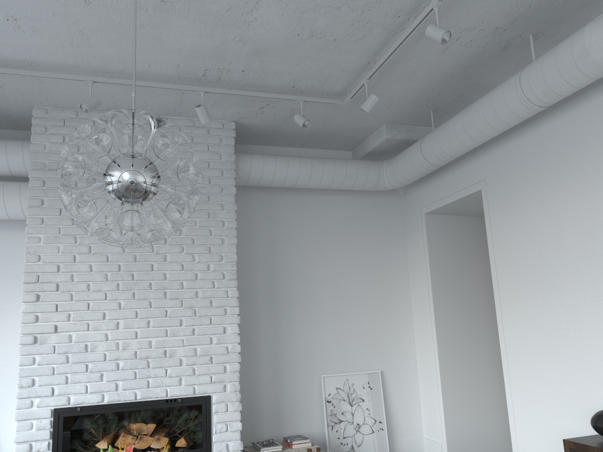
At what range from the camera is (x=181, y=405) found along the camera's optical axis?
4.14 m

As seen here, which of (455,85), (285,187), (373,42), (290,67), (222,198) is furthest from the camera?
(285,187)

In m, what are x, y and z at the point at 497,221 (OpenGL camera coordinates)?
(1.61, 0.04, -4.30)

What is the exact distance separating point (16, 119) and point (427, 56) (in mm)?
3459

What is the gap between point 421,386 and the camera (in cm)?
538

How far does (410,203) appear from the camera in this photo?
5.66 meters

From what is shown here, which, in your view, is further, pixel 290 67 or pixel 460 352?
pixel 460 352

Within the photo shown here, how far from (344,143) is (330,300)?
1641 millimetres

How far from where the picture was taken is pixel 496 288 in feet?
14.1

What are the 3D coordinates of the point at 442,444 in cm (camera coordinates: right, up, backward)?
(135, -210, -502)

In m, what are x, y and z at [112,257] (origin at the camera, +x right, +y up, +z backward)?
(-1.52, -0.25, -4.19)

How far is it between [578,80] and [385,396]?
3.48 meters

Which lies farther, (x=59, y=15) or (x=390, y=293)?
(x=390, y=293)

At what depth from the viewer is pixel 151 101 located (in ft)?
14.1

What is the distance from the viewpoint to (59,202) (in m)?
4.17

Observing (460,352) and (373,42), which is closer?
(373,42)

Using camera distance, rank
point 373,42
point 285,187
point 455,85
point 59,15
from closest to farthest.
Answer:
1. point 59,15
2. point 373,42
3. point 455,85
4. point 285,187

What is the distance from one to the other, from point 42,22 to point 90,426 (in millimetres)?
2841

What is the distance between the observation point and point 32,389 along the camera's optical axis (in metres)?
3.84

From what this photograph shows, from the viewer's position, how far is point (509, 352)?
13.6 feet

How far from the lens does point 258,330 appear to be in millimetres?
5032

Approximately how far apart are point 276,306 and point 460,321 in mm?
1859

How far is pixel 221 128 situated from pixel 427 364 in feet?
10.1
